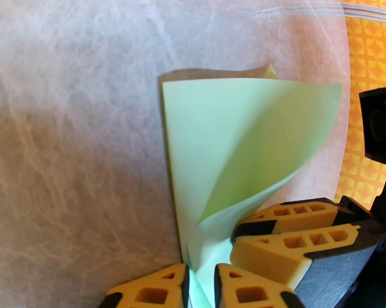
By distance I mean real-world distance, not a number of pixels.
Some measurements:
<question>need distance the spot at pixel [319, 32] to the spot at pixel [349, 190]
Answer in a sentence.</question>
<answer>Between the spot at pixel [319, 32] and the spot at pixel [349, 190], the distance is 21.1 inches.</answer>
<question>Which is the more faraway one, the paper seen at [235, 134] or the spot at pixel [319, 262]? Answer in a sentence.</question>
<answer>Comparing how far the paper seen at [235, 134] and the spot at pixel [319, 262] are from the camera, the farther is the paper seen at [235, 134].</answer>
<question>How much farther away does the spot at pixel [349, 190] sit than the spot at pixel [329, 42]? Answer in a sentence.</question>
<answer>The camera's distance to the spot at pixel [349, 190] is greater than its distance to the spot at pixel [329, 42] by 11.9 inches.</answer>
